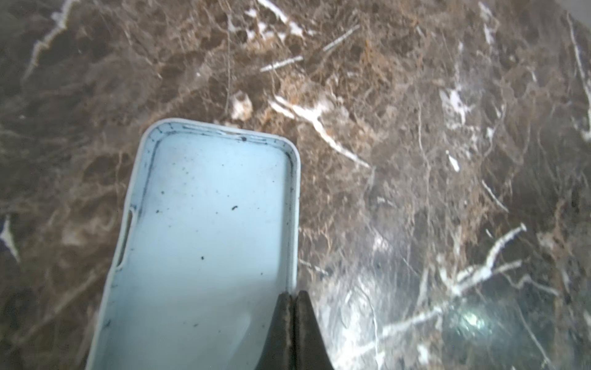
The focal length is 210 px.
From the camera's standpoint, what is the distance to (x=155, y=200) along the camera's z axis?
0.098 metres

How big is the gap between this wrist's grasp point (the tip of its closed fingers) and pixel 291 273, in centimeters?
1.4

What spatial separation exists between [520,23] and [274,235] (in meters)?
0.305

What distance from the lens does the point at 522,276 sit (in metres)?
0.138

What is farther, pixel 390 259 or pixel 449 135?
pixel 449 135

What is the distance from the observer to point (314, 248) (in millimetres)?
110

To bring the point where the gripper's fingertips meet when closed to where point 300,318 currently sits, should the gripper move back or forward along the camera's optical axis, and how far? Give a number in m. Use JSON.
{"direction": "back", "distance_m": 0.019}

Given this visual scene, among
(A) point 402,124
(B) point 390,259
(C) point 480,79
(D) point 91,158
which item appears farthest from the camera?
(C) point 480,79

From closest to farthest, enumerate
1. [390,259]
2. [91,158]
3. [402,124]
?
[91,158] < [390,259] < [402,124]

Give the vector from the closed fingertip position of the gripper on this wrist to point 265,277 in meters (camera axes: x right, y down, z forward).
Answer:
(-0.013, -0.008, 0.008)

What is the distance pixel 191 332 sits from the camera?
9.0 centimetres

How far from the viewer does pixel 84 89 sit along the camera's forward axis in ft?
0.330

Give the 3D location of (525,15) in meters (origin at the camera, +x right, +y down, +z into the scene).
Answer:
(0.236, -0.159, 0.209)

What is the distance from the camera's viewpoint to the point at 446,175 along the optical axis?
141mm

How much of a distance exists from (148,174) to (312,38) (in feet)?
0.416

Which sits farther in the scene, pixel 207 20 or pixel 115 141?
pixel 207 20

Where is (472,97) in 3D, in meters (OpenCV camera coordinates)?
(0.144, -0.065, 0.164)

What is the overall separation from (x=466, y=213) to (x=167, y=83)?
19.7 centimetres

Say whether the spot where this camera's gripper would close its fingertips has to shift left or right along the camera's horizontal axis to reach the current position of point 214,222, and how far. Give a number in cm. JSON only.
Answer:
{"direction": "left", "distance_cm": 3.7}

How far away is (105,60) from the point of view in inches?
4.17

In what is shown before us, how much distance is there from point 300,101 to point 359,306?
113 mm

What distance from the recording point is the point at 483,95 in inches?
6.60

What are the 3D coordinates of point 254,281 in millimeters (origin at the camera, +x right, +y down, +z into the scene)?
(-19, 44, 100)

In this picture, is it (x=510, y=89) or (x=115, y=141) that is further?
(x=510, y=89)

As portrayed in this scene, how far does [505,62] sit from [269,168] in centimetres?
23.4

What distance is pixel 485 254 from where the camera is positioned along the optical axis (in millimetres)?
135

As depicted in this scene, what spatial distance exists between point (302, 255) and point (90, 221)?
0.318 feet
